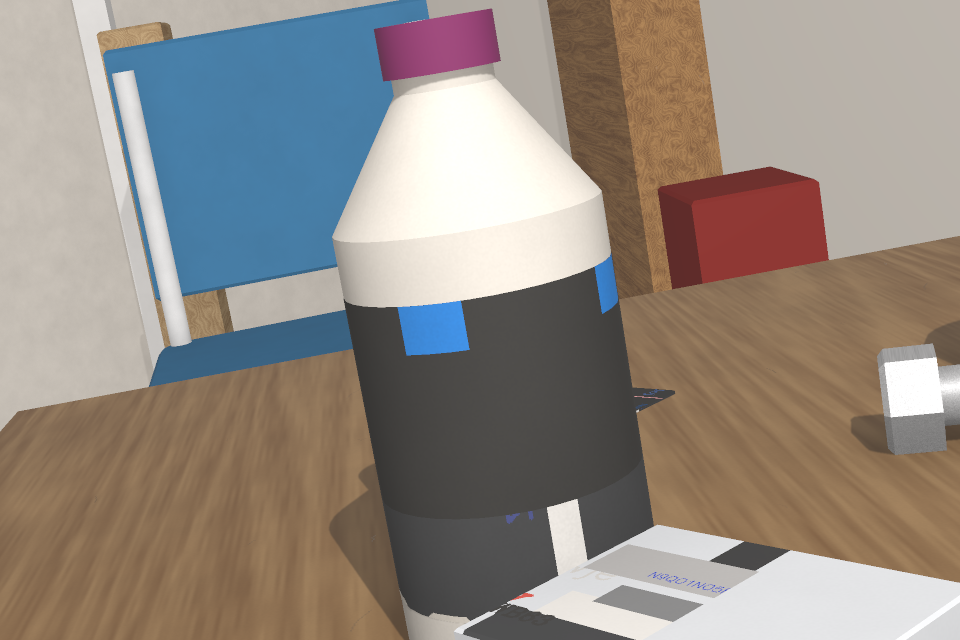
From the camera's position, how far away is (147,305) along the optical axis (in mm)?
3151

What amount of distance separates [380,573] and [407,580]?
0.077 metres

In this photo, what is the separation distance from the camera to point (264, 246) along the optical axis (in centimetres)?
195.6

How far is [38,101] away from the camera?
3.103 meters

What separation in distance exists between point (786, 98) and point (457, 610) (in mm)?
3311

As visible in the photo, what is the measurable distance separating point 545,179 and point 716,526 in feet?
0.470

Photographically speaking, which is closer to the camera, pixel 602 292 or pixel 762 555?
pixel 762 555

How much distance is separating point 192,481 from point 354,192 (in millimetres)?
258

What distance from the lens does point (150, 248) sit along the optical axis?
1.930 m

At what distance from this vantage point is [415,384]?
358 mm

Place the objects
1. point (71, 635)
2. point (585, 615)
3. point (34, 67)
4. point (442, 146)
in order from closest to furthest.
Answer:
1. point (585, 615)
2. point (442, 146)
3. point (71, 635)
4. point (34, 67)

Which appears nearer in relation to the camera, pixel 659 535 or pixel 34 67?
pixel 659 535

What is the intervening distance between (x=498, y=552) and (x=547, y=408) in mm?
38

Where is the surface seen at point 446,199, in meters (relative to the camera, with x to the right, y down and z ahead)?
(-0.008, -0.028, 0.349)

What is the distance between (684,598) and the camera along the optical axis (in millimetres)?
326

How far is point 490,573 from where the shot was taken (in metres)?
0.363

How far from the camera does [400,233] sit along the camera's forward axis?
350 mm

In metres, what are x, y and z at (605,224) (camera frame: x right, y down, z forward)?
(0.032, -0.024, 0.374)

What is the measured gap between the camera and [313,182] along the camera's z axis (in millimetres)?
1952

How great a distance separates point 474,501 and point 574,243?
0.067m

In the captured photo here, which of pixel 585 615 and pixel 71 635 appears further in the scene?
pixel 71 635

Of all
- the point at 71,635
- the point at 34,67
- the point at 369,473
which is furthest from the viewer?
the point at 34,67

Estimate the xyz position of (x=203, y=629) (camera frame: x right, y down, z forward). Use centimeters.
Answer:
(-8.1, 9.1, 43.6)
